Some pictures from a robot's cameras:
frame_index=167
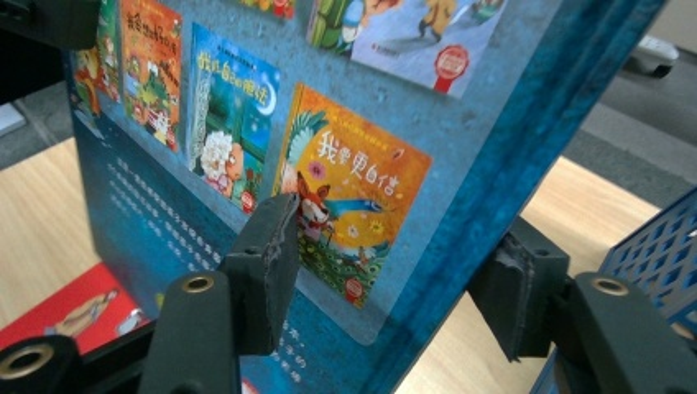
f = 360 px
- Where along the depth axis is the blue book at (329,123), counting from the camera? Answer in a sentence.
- The blue book at (329,123) sits about 8.4 centimeters away.
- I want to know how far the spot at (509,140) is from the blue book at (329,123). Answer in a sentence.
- It comes to 3.9 centimeters.
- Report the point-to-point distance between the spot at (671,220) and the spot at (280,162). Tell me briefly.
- About 28.1 centimeters, straight-line.
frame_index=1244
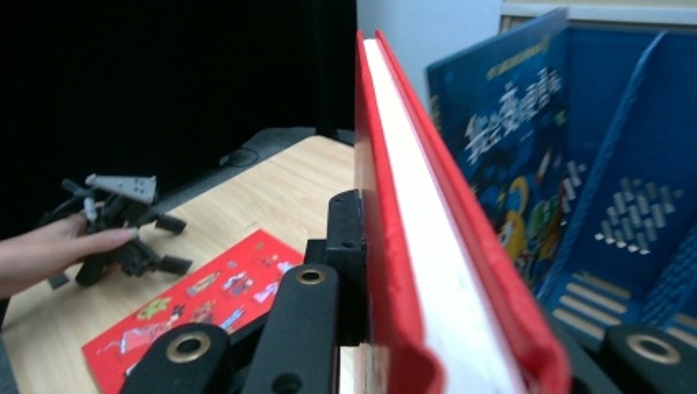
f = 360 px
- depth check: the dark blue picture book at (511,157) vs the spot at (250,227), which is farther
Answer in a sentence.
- The more distant is the spot at (250,227).
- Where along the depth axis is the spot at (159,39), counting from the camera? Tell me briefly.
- 129.9 centimeters from the camera.
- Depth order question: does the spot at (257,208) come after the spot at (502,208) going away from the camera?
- Yes.
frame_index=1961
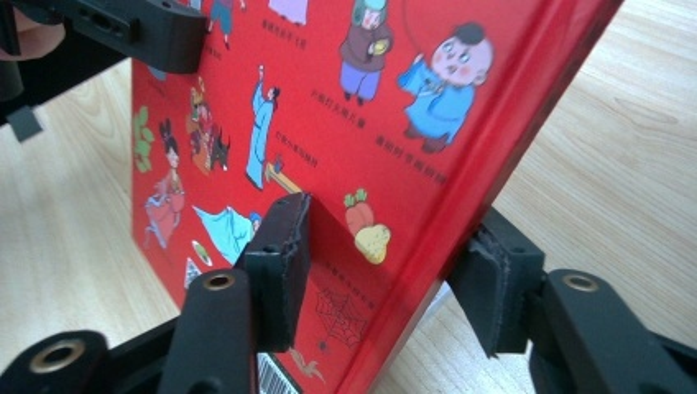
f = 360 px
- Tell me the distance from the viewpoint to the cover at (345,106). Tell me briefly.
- Around 8.2 centimeters.
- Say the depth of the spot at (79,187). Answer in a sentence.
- The camera is 26.7 centimeters from the spot at (79,187).
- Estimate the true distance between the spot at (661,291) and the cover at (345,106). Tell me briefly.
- Best guess: 18.9 centimeters.
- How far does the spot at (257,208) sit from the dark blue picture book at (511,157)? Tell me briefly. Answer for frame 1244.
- Around 42.1 centimeters.
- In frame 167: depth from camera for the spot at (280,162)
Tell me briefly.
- Roughly 9.6 centimeters.
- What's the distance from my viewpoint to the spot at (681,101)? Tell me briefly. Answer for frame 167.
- Roughly 138.9 centimeters.
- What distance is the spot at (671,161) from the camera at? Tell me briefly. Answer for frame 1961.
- Somewhere near 20.7 centimeters.
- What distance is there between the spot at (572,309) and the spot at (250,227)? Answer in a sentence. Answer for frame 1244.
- They're about 44.2 centimeters apart.
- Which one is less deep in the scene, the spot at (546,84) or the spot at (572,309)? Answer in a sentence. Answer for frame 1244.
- The spot at (546,84) is closer to the camera.
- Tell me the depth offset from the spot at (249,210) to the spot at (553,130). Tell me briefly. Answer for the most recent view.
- About 10.6 centimeters.
